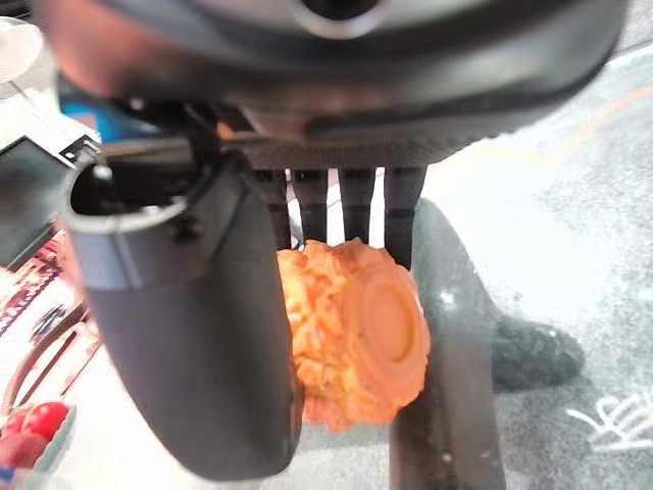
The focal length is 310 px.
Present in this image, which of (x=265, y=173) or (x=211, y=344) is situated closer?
(x=211, y=344)

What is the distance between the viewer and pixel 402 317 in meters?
0.096

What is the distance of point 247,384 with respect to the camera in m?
0.057

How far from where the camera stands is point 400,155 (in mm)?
73

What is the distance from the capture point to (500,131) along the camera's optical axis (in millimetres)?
54

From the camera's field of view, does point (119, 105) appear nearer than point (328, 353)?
Yes

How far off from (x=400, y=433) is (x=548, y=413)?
55 millimetres

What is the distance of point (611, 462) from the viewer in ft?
0.321

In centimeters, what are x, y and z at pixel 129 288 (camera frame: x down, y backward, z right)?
(0.4, -4.2, -2.7)

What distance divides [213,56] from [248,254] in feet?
0.093

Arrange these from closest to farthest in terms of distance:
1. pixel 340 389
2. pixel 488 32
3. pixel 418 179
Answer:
pixel 488 32, pixel 340 389, pixel 418 179

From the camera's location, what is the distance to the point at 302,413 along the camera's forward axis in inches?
3.31

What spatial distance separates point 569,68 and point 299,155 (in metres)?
0.051

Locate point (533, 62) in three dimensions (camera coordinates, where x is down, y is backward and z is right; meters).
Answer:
(-0.026, -0.041, 0.028)

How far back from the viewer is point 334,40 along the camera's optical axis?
40 millimetres

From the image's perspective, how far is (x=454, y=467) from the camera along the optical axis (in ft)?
0.336

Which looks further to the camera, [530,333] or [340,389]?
[530,333]

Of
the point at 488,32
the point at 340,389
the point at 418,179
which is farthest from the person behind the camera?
the point at 418,179

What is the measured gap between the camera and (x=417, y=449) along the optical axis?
11.0 cm

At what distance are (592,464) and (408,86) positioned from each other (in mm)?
132

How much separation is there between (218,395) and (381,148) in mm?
61

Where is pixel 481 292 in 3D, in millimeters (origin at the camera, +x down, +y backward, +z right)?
(17, -147, 74)

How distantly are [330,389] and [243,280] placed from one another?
0.048 m
